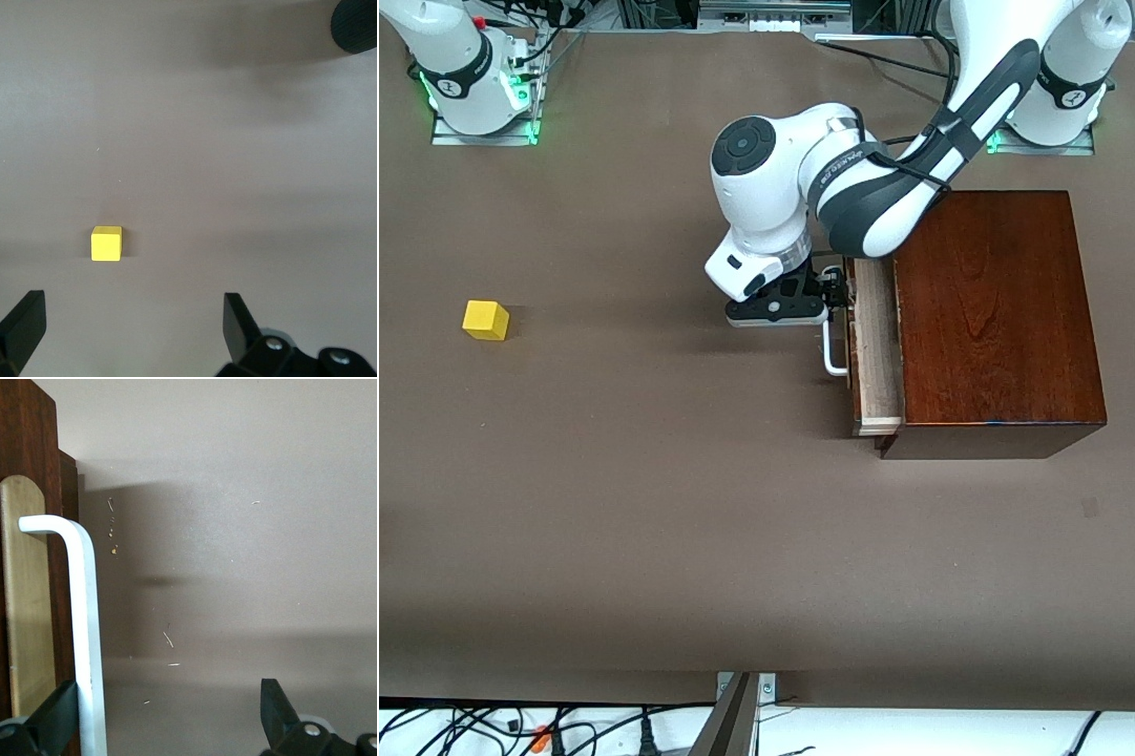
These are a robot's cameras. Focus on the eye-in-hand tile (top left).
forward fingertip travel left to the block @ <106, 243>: 14.0 inches.
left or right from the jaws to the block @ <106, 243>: Left.
